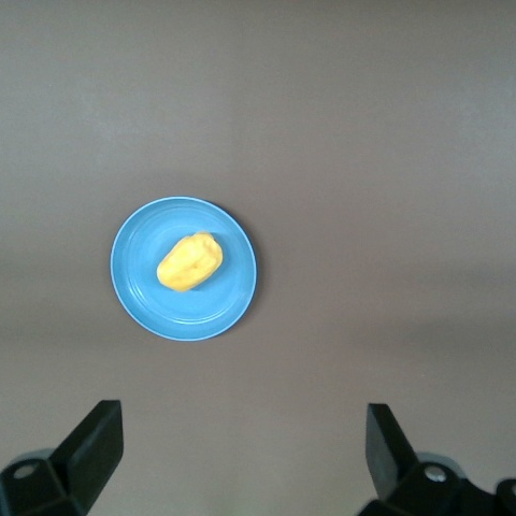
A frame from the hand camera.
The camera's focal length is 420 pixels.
<question>Find the displacement vector from the gripper fingertips to the yellow potato, in cm, with components along the camera axes, x right, y up, z backward.</question>
<answer>(-9.0, 6.3, -36.0)</answer>
